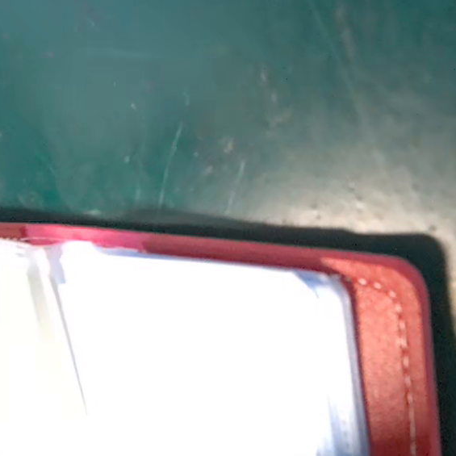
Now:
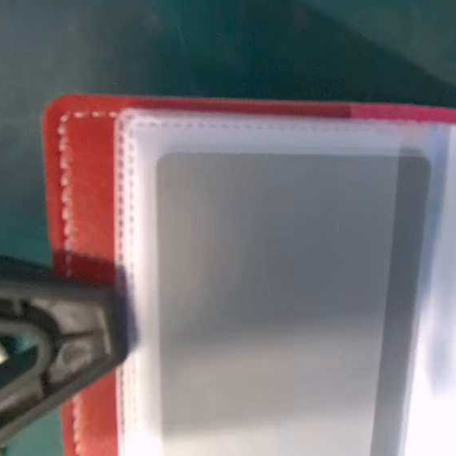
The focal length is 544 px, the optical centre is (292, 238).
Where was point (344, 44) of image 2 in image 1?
[25, 202]
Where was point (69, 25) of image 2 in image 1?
out of view
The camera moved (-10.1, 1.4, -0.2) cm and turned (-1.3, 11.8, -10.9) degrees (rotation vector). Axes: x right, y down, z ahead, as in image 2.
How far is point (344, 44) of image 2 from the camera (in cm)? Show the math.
Same point in image 1: (25, 202)
Lens distortion: small, but non-square pixels can throw off triangulation
Estimated depth ≈ 12.0 cm
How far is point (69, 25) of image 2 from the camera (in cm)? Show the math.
Same point in image 1: out of view, so can't triangulate
Estimated depth ≈ 15.0 cm
